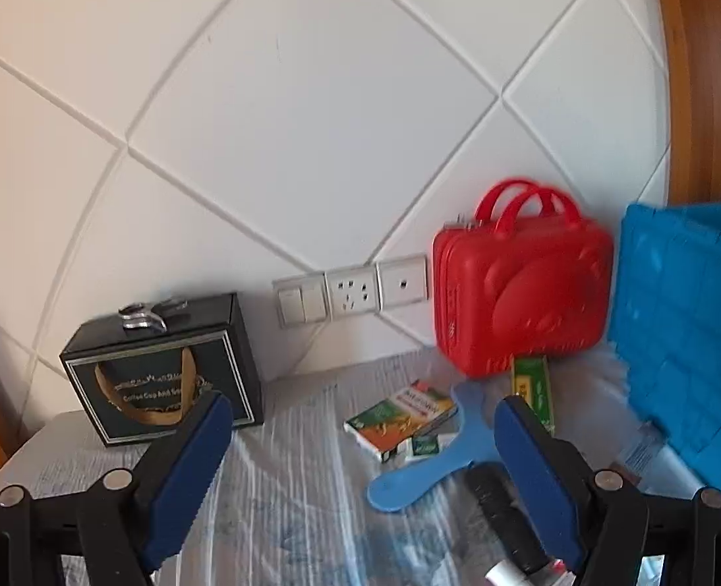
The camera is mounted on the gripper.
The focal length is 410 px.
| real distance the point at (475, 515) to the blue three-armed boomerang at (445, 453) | 9.0 cm |
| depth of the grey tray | not found |
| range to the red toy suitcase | 53.4 cm |
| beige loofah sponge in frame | no |
